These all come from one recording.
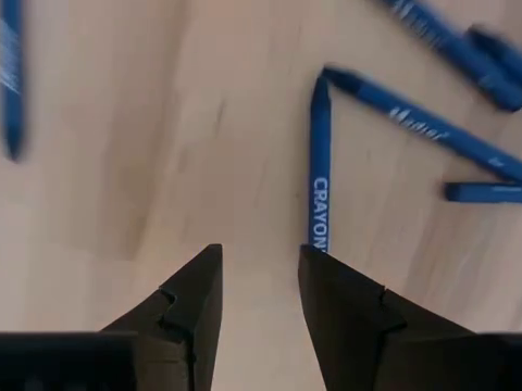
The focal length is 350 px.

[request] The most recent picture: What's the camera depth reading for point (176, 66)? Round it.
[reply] 5 inches
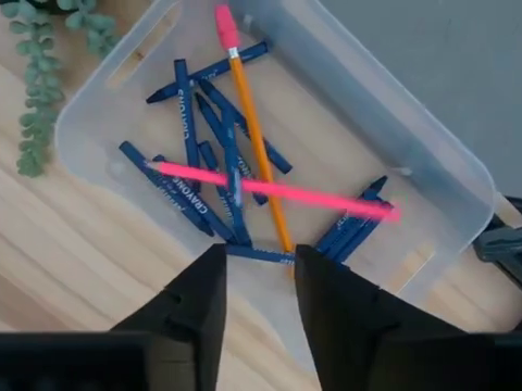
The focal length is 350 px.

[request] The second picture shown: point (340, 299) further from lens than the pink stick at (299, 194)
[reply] nope
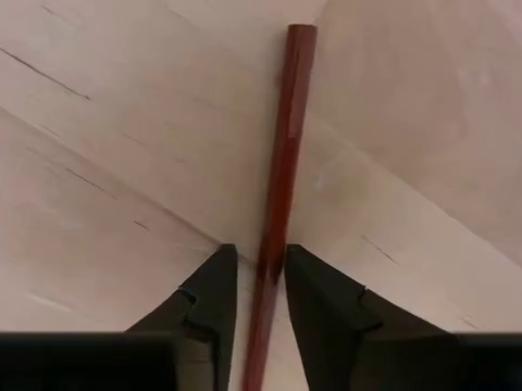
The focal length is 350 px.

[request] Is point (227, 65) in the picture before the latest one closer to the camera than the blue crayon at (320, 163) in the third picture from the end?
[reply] nope
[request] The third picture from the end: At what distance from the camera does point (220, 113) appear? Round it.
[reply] 5 inches
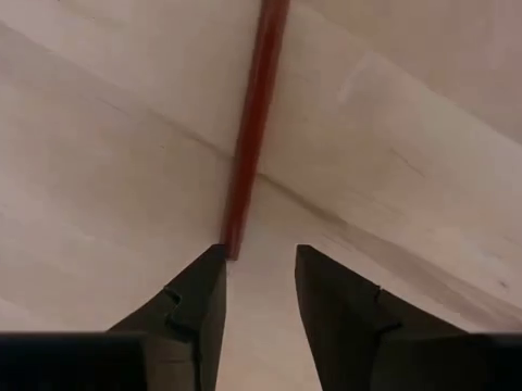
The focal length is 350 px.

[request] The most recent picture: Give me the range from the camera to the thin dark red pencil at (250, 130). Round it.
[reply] 4 inches
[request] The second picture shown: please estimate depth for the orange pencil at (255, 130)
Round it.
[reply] 9 inches
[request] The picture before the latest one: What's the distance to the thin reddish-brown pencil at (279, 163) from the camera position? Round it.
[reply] 3 inches
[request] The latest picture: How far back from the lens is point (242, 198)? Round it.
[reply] 4 inches
